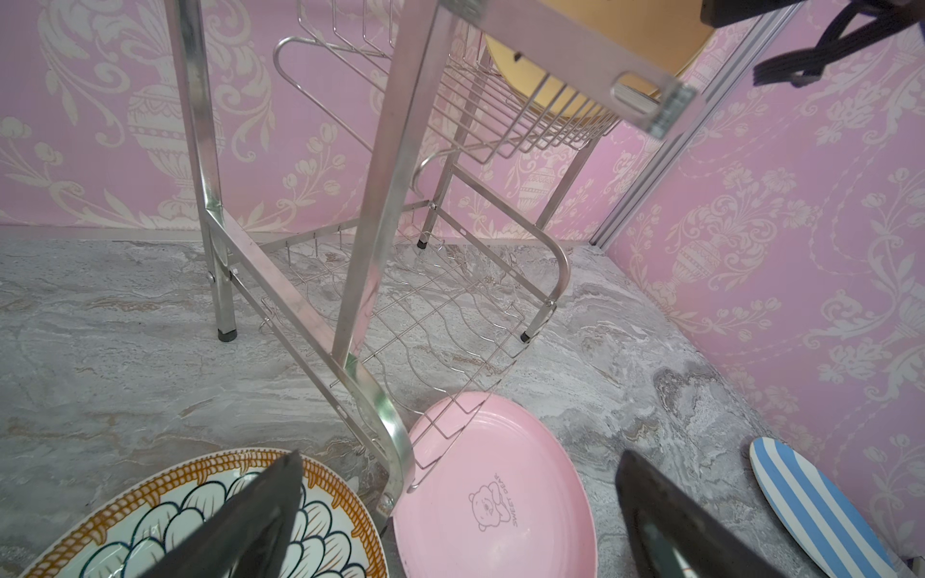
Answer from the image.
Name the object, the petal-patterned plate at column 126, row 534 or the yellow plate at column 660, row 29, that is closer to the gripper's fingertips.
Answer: petal-patterned plate
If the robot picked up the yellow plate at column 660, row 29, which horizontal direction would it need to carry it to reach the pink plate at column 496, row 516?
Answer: left
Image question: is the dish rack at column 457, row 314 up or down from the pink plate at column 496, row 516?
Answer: up
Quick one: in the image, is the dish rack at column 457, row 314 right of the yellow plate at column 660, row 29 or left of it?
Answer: left
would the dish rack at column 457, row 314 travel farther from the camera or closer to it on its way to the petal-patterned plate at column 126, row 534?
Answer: closer
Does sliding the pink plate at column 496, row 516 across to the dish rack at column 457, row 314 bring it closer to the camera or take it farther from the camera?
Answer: farther
